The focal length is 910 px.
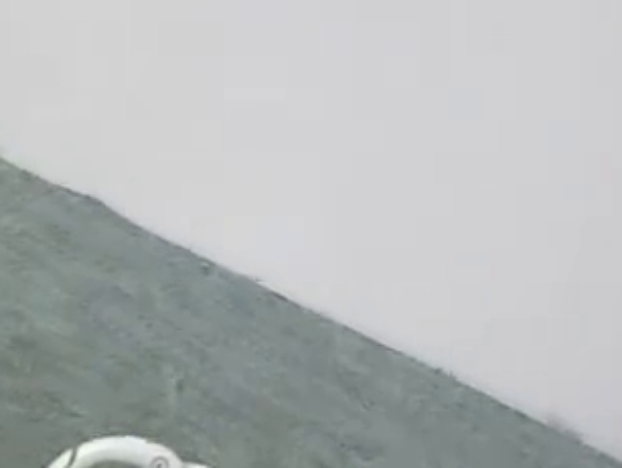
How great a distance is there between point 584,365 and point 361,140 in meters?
0.157

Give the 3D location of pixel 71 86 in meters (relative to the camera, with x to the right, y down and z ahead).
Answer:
(-0.131, -0.080, 0.504)

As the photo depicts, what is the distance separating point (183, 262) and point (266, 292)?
0.164 feet

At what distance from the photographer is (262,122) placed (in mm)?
468

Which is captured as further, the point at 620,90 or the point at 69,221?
the point at 69,221

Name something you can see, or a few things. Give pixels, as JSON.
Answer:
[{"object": "ring", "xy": [94, 456]}]

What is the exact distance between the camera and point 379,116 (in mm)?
441

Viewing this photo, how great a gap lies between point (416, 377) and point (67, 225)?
21.0 cm

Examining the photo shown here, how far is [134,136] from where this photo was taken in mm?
501

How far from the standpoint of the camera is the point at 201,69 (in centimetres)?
46.9

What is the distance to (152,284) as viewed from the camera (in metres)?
0.485

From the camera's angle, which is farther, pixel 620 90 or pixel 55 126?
pixel 55 126

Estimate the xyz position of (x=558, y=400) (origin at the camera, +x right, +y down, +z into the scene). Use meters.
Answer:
(0.126, 0.085, 0.466)

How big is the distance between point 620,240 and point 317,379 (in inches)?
6.15

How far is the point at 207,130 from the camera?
0.482m

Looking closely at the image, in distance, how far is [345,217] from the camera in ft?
1.555

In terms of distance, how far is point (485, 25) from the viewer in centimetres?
40.1
